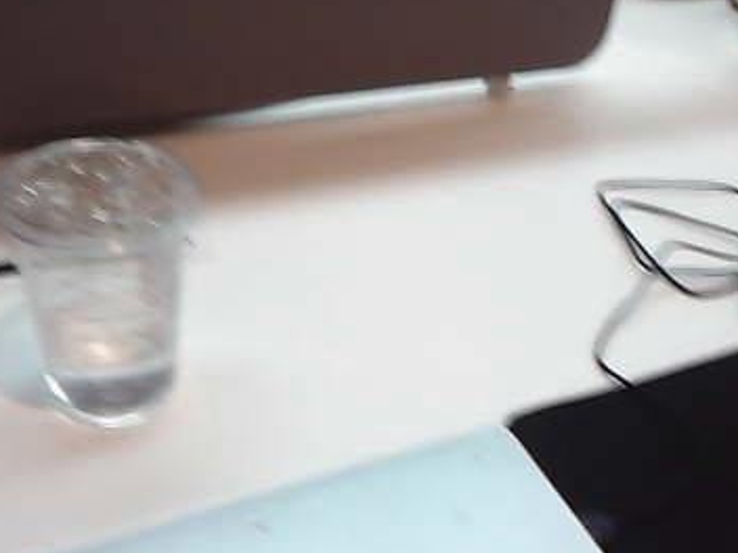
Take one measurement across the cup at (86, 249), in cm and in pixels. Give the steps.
Physical size ≈ 14.1 cm
Endpoints: (65, 411), (102, 139)
Apparent size = √((102 − 65)² + (411 − 139)²) = 275 px
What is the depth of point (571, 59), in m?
0.84
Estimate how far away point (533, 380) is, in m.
0.55
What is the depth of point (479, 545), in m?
0.43
